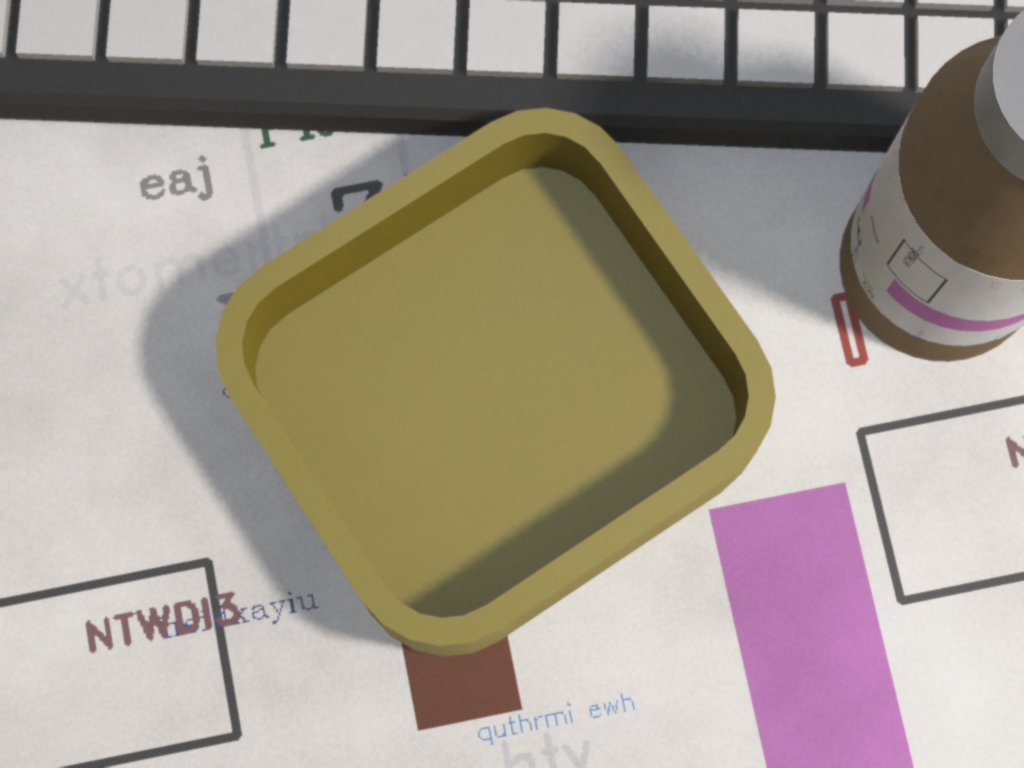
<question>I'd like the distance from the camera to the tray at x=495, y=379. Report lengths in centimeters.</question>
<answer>41.6</answer>
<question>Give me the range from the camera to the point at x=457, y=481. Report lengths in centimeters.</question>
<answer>41.2</answer>
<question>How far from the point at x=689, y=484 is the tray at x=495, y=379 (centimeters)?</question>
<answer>5.1</answer>
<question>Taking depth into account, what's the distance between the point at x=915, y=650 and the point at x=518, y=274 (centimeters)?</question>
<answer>11.4</answer>
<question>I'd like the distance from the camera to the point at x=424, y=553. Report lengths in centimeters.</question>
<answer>40.8</answer>
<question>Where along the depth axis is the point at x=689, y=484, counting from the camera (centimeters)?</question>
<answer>39.0</answer>
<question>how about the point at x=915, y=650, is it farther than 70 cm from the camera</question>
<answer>no</answer>
